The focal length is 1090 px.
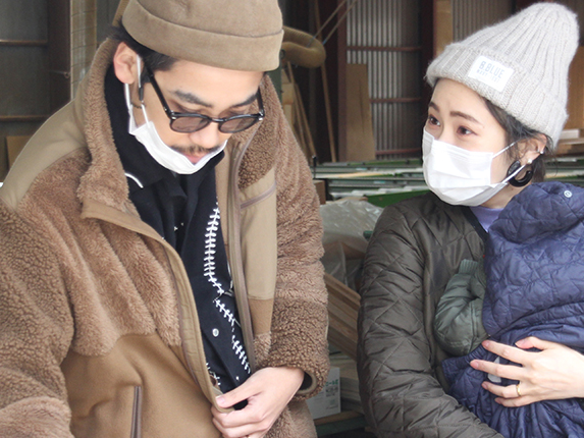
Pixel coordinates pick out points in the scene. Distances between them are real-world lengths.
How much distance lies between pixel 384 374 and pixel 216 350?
269 mm

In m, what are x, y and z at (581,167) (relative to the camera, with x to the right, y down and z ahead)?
(2.71, -0.48, 10.29)

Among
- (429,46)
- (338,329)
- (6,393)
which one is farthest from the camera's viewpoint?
(429,46)

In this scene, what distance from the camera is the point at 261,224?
144 cm

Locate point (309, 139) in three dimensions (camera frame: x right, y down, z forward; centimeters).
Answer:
(20, -93, 1277)

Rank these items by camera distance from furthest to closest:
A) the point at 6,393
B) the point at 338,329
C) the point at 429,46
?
the point at 429,46 > the point at 338,329 > the point at 6,393

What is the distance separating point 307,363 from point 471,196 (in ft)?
1.23

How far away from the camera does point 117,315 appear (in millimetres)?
1281

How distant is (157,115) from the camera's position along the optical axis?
4.29ft

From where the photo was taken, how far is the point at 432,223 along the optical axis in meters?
1.63

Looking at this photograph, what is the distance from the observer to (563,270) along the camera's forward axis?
57.4 inches

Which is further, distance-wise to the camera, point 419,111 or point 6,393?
point 419,111

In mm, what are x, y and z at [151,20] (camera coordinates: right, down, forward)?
(-161, -226, 1247)

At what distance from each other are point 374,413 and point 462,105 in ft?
1.54

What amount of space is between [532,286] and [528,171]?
27 cm

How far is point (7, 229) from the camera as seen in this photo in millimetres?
1241

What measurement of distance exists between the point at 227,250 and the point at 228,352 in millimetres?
134

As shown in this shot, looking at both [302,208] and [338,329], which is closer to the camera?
[302,208]

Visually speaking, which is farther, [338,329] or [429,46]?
[429,46]

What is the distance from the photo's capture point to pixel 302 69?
1471 centimetres

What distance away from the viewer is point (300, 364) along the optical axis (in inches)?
57.2

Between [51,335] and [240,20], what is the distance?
0.42 metres

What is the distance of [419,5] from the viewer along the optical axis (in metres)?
16.5
